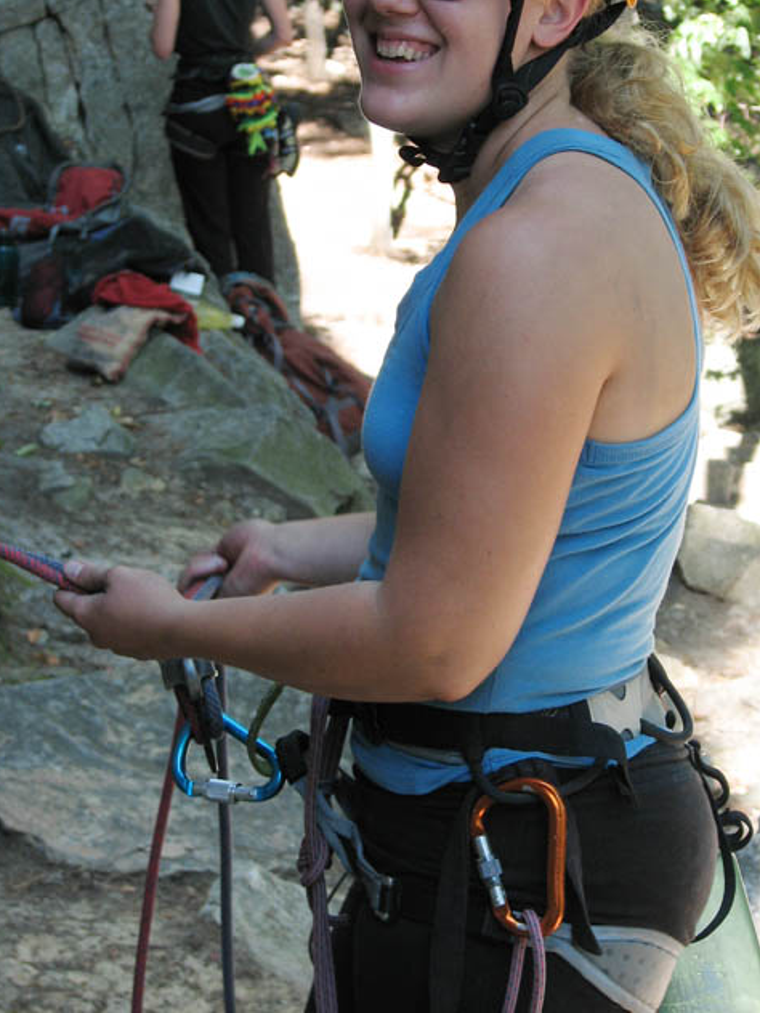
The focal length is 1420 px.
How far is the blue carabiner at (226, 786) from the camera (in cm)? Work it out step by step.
Edge pixels: (171, 759), (278, 759)
Actual size ≈ 12.8 cm
Apparent size = 278 - 171 = 107 px
Distance from the camera = focal length · actual size / apparent size = 1420 · 12.8 / 107 = 169.9 cm
